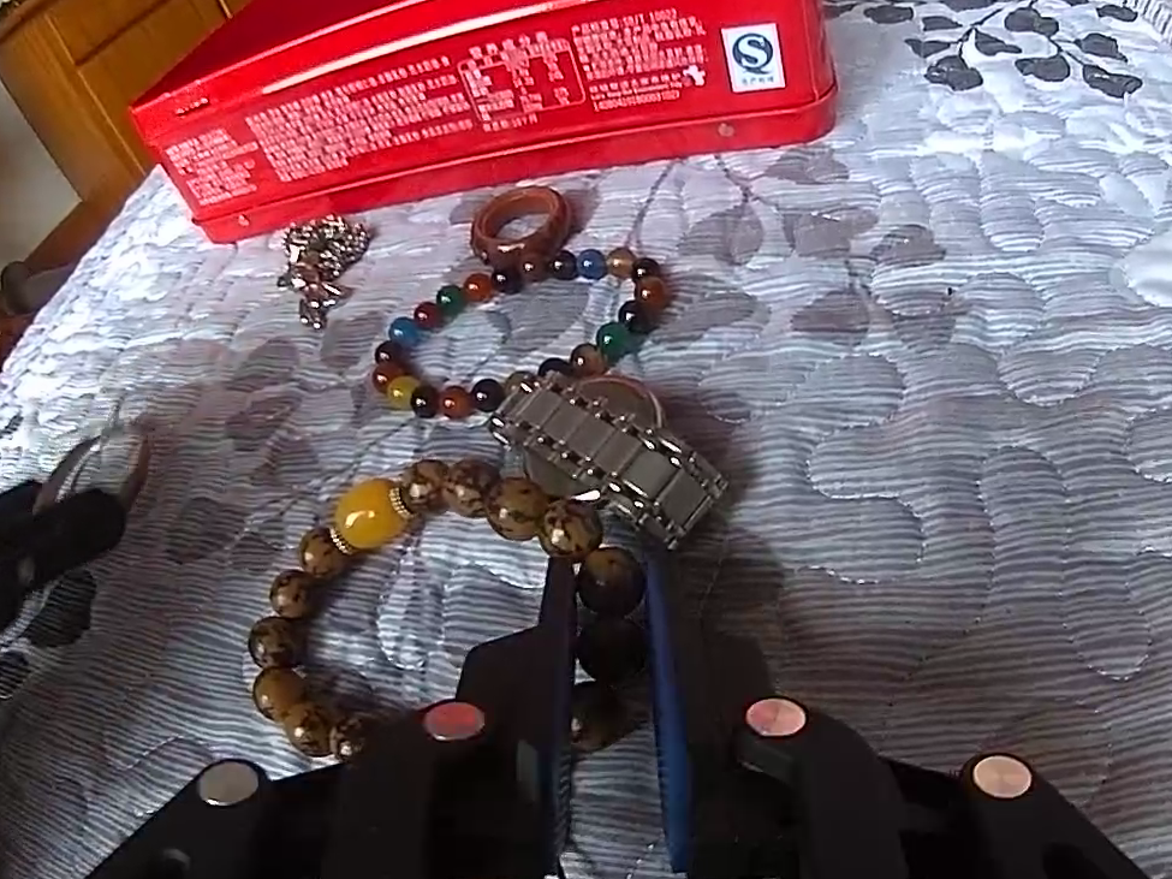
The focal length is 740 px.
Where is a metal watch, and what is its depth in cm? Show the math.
Pixel: (632, 468)
Edge pixels: (581, 497), (634, 412)
Span in pixels = √((634 - 581)² + (497 - 412)²) = 100 px
True span ≈ 1.9 cm
Depth = focal length · true span / span in pixels = 740 · 1.9 / 100 = 14.1 cm
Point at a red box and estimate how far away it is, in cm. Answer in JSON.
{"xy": [612, 6], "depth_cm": 18.0}
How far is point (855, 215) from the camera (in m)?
0.181
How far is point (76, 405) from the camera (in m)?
0.225
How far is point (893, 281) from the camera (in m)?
0.163
